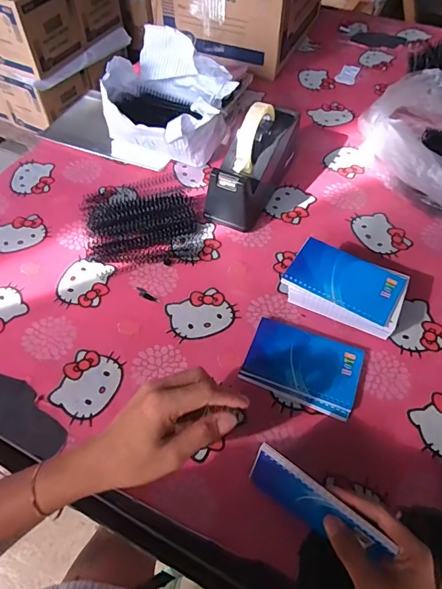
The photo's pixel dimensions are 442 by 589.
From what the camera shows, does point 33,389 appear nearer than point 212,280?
Yes

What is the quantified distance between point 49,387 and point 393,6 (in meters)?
2.459

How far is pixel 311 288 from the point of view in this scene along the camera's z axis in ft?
1.652

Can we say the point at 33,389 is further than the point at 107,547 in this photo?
No

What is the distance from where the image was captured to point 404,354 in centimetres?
51.5

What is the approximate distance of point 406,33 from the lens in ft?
3.349

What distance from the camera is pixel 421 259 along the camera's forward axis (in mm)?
603

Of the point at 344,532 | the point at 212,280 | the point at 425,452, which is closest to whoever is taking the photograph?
the point at 344,532

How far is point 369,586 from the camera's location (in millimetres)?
333

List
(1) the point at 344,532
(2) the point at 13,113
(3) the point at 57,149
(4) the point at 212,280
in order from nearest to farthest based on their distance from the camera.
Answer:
(1) the point at 344,532 < (4) the point at 212,280 < (3) the point at 57,149 < (2) the point at 13,113

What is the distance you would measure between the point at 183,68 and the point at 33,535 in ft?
4.096

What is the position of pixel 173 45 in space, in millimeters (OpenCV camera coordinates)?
(-82, -429, 716)

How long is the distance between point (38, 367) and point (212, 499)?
256mm

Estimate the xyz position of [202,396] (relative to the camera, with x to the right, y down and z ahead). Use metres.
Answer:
(-0.015, 0.085, 0.349)

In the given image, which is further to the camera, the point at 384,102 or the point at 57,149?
the point at 57,149

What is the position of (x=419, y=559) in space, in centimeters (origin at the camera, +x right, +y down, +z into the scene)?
(15.6, 20.9, 32.8)

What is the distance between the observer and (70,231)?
2.089 feet

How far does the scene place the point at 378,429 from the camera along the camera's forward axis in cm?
46.0

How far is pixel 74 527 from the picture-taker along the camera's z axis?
3.957 ft

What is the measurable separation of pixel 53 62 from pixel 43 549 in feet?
6.402

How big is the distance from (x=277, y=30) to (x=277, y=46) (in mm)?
30

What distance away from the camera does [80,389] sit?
1.605ft
